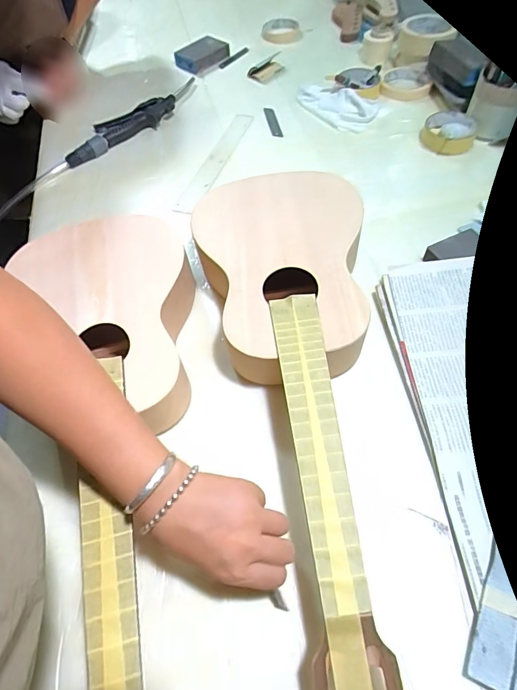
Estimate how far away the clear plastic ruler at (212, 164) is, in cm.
66.1
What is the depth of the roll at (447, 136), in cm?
64.6
